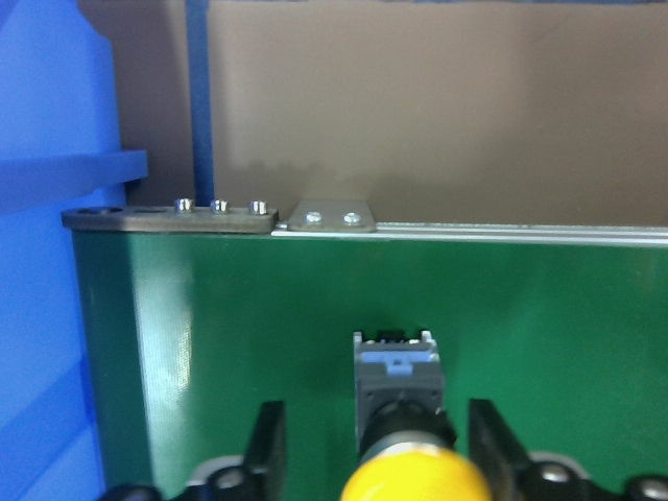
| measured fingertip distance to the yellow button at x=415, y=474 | 45 mm |
